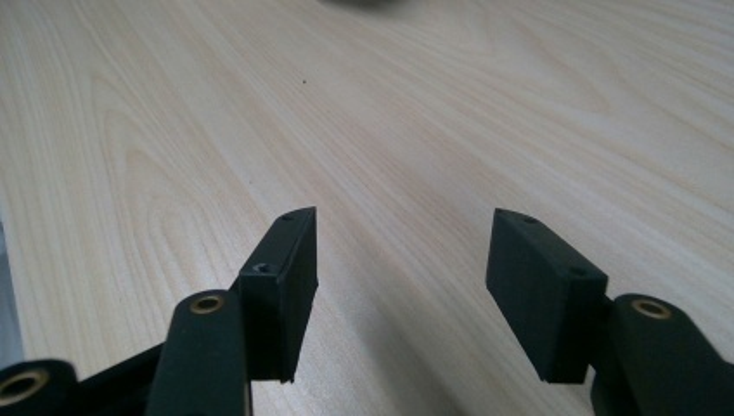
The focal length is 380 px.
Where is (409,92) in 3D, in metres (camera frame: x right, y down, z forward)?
(0.020, -0.053, 0.173)

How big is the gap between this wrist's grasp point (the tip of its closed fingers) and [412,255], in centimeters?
2.5

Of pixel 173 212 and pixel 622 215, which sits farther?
pixel 173 212

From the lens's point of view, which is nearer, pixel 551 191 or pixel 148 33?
pixel 551 191

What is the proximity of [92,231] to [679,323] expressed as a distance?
206 mm

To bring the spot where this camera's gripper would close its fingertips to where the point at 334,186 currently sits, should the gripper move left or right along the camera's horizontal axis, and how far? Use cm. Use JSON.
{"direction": "left", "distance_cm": 2.2}

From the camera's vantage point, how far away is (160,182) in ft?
0.577

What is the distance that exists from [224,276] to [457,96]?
0.123 m

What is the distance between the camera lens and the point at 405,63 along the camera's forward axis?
0.598ft

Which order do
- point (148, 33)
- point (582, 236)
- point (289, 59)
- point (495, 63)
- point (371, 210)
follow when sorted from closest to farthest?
point (582, 236) → point (371, 210) → point (495, 63) → point (289, 59) → point (148, 33)

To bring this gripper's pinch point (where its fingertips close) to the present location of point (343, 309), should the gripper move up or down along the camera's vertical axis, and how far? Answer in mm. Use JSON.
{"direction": "down", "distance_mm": 28}

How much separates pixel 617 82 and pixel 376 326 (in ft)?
0.451

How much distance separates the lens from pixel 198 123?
0.626 ft

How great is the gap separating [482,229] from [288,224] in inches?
2.93

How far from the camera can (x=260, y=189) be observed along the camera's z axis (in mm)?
162

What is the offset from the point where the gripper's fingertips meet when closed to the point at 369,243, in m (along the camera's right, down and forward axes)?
(-0.008, 0.007, 0.027)

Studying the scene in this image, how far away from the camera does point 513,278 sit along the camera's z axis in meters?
0.085

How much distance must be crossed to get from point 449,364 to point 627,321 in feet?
0.207

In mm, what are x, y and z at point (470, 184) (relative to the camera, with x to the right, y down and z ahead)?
(39, -9, 143)

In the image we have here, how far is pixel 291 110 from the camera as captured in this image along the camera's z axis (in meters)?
0.183

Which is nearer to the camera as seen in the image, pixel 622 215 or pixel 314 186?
pixel 622 215

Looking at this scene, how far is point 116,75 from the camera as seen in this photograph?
0.228m

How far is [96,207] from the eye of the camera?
177mm

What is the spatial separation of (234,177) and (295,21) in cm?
10.8

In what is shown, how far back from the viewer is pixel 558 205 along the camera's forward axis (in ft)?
0.434

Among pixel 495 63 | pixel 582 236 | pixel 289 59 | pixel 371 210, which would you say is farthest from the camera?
pixel 289 59

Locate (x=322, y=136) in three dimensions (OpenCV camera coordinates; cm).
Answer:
(-2.0, -3.2, 17.0)
